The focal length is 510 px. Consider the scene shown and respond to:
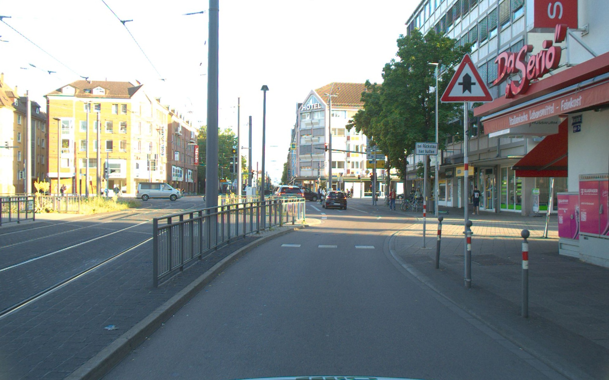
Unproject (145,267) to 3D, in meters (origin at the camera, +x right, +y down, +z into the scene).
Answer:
(-3.01, 1.41, 9.38)

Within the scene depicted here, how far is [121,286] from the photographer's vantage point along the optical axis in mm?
7545

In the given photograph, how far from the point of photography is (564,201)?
1171cm

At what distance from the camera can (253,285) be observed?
8.22m

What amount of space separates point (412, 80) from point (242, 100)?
40.2ft

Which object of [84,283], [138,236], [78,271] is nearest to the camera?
[84,283]

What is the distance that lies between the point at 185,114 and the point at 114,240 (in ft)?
54.1

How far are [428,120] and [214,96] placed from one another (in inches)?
878

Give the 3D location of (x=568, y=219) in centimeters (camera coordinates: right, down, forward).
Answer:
(585, 70, 1155)

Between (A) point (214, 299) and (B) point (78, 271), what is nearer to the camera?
(A) point (214, 299)

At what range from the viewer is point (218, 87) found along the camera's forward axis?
13901mm

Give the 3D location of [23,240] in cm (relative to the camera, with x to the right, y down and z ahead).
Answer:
(-786, 141, 1407)

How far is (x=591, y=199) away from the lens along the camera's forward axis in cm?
1041

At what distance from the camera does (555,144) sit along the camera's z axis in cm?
1401

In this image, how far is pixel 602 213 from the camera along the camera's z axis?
396 inches

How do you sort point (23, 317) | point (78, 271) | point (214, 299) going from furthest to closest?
point (78, 271) > point (214, 299) > point (23, 317)

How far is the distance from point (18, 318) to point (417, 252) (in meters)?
8.98

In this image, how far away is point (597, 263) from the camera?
10234 millimetres

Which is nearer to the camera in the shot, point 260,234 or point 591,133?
point 591,133

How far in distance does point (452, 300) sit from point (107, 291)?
5002 millimetres

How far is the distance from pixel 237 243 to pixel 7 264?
5421 millimetres

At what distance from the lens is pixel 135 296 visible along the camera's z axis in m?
6.75
